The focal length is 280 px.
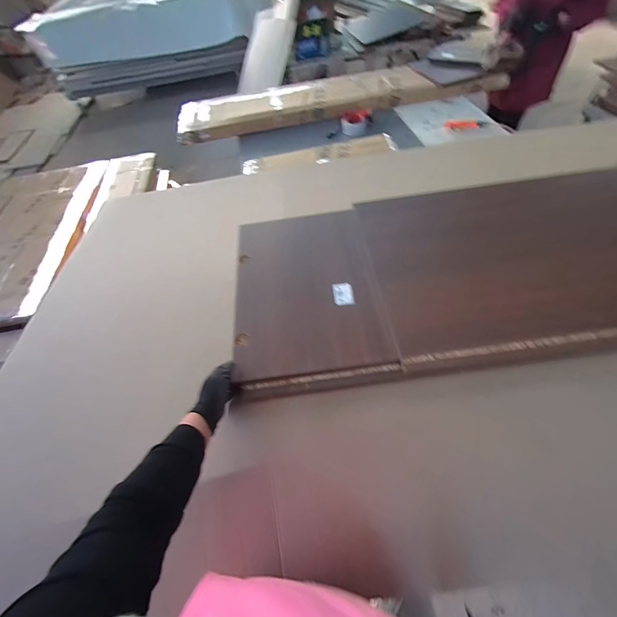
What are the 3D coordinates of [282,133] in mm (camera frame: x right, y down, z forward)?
(-147, -1002, 1610)

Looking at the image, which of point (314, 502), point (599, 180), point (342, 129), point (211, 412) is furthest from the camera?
point (342, 129)

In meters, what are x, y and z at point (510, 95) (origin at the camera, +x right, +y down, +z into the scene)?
(1.263, -1.336, 1.766)

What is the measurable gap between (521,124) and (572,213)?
151.1 centimetres

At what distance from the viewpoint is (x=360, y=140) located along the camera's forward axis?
1.235m

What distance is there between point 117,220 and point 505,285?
142.6 centimetres

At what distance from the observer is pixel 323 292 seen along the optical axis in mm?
697

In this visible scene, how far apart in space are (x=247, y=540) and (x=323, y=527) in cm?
14.8

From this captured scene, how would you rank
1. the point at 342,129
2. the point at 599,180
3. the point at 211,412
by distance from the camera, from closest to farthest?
the point at 211,412 < the point at 599,180 < the point at 342,129

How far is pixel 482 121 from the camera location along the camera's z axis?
1347 mm

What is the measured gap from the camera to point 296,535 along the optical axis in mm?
556

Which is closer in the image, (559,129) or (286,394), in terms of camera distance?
(286,394)

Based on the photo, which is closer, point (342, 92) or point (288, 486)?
point (288, 486)

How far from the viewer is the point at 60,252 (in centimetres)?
175.5

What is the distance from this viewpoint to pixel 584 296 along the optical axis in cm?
75.3

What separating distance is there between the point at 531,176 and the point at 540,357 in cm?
57.5

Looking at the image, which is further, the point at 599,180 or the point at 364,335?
the point at 599,180

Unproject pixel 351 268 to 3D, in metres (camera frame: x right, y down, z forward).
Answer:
(0.110, -0.102, 0.727)

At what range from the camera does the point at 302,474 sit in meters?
0.593

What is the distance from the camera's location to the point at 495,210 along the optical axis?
3.072ft

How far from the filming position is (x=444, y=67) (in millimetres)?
1670

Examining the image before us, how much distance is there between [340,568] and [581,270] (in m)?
0.940

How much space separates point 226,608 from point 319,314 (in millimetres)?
509
